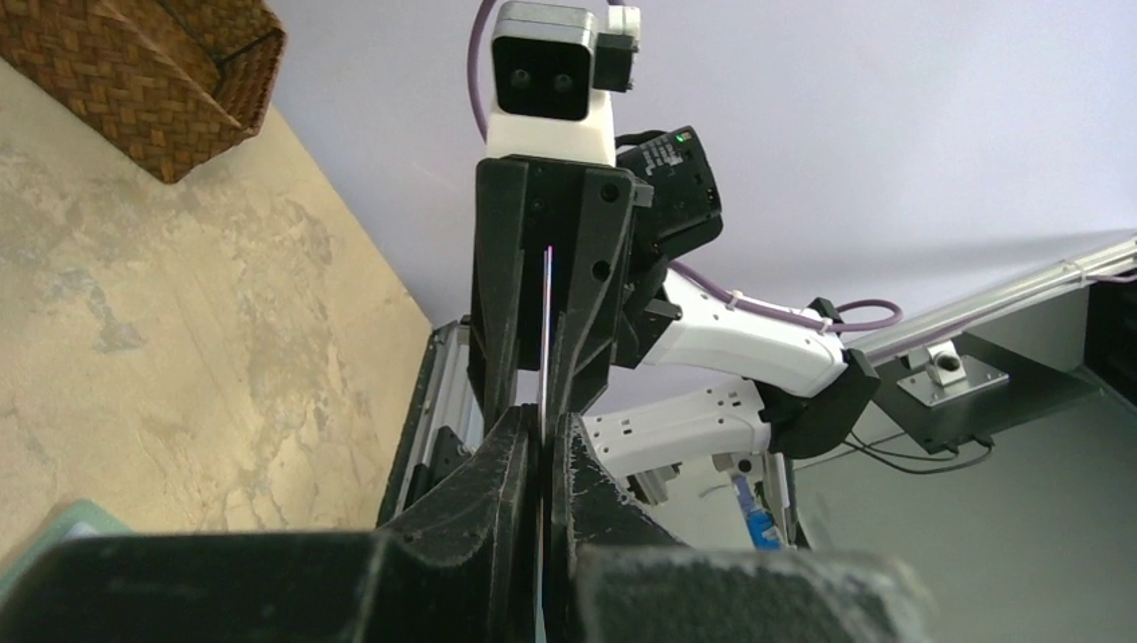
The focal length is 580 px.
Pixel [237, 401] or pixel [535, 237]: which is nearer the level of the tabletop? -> pixel [237, 401]
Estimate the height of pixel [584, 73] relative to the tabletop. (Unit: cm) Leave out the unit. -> 31.5
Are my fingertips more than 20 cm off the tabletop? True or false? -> True.
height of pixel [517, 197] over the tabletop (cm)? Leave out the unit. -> 27.0
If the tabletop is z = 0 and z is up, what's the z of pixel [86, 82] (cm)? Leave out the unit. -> 2.7
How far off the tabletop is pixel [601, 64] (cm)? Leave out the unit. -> 32.3
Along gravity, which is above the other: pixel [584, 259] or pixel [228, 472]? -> pixel [584, 259]
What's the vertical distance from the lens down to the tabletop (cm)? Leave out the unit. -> 31.8
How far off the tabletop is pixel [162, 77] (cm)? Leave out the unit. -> 6.7
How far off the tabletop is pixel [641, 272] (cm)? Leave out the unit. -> 29.9
